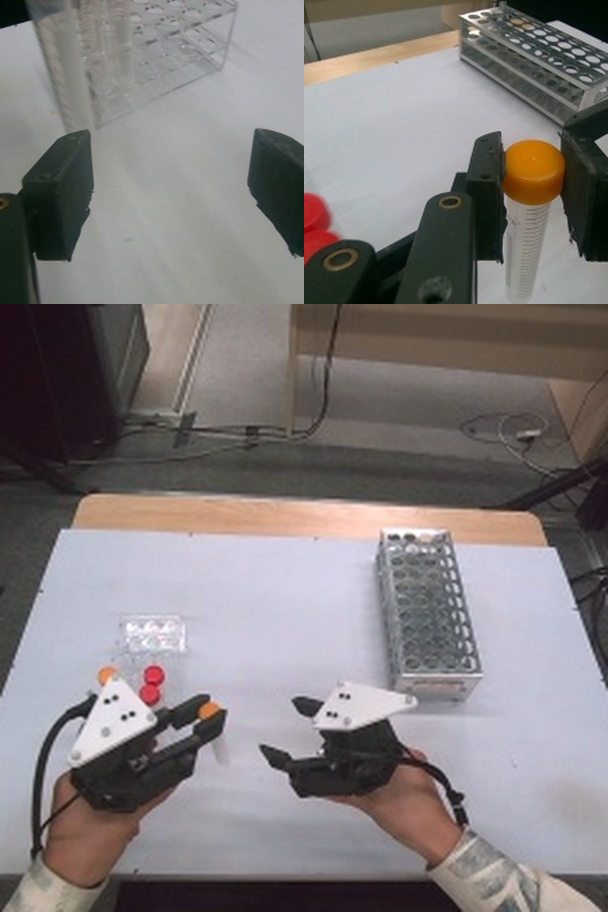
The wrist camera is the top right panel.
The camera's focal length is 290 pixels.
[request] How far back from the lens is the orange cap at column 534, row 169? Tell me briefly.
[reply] It's roughly 9.8 cm from the lens.
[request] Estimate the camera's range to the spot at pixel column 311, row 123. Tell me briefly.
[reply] I'd say 37.4 cm.
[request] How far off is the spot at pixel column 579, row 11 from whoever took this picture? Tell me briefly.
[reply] Maybe 114.0 cm.
